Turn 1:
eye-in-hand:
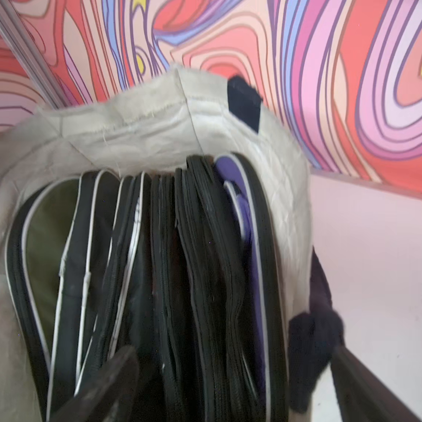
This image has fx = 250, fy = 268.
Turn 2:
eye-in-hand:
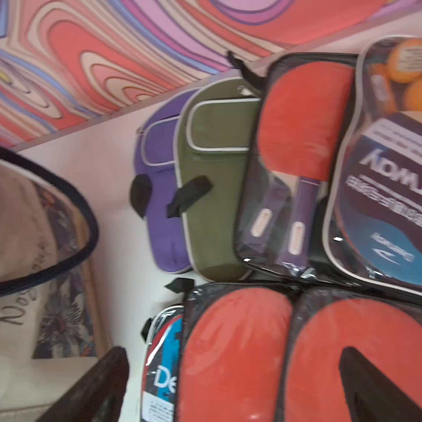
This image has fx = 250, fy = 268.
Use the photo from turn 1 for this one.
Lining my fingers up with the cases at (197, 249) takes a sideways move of 35 millimetres left.
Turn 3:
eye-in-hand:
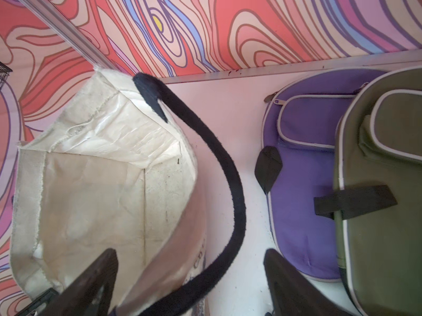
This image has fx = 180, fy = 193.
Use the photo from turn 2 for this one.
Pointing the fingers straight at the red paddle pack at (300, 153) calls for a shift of 80 millimetres right and 22 millimetres up.
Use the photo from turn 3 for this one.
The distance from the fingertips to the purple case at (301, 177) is 229 millimetres.
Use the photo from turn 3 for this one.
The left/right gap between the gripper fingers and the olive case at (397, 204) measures 224 millimetres right.
